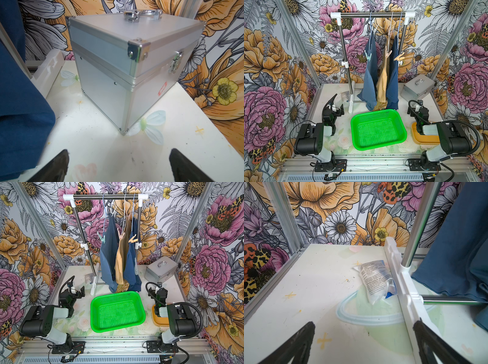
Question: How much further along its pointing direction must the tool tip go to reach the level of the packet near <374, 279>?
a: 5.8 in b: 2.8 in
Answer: a

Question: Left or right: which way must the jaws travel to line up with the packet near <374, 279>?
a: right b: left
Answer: a

